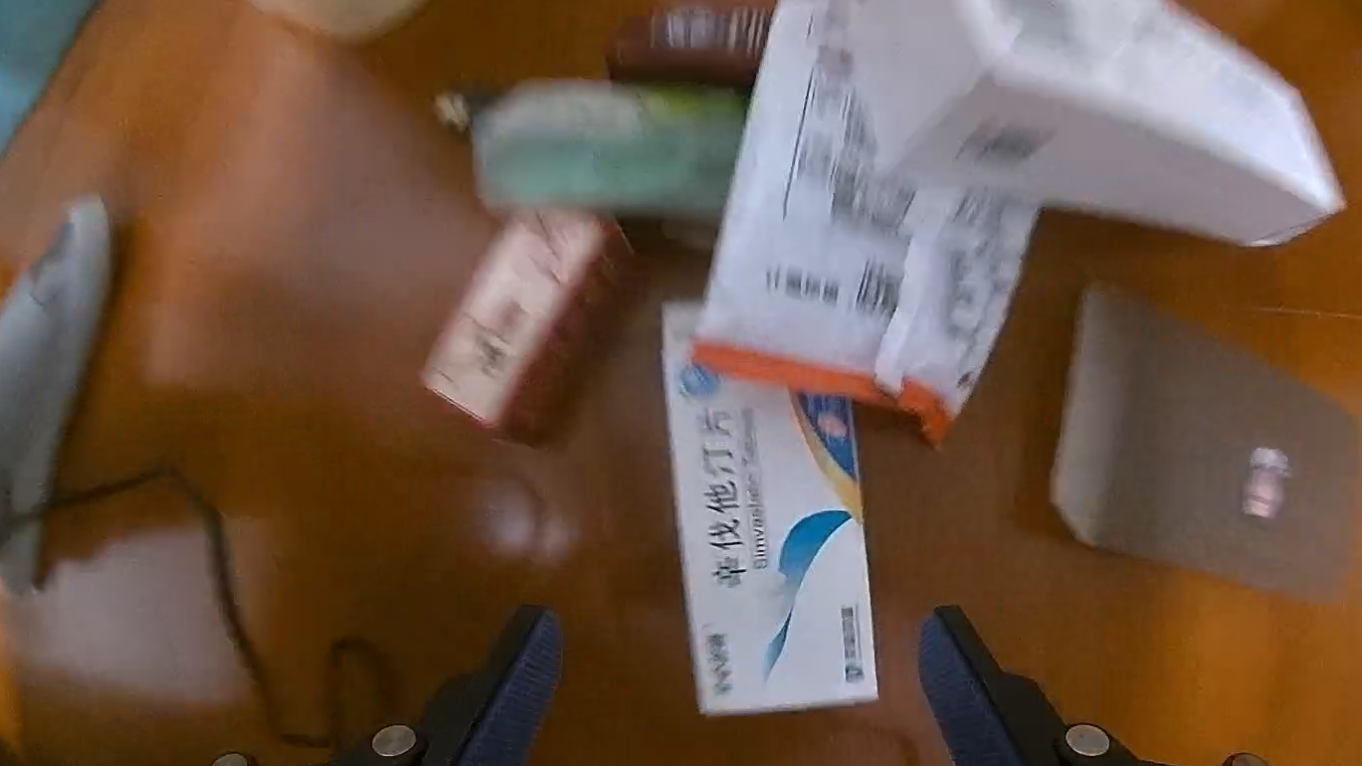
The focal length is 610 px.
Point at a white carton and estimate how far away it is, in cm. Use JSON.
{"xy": [1092, 77], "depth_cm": 7.5}
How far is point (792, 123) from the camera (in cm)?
11.5
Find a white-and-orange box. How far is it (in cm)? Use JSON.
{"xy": [844, 226], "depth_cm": 11.9}
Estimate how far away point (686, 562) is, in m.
0.17
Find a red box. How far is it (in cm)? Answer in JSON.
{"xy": [525, 325], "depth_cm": 14.1}
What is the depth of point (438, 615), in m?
0.17
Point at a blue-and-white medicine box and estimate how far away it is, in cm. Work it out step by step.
Position in the image: (774, 534)
Endpoints: (675, 512), (860, 494)
Size in pixels = sqrt((860 - 675)^2 + (512 - 494)^2) = 186 px
True size ≈ 5.1 cm
Distance from the camera = focal length * true size / size in pixels = 610 * 5.1 / 186 = 16.7 cm
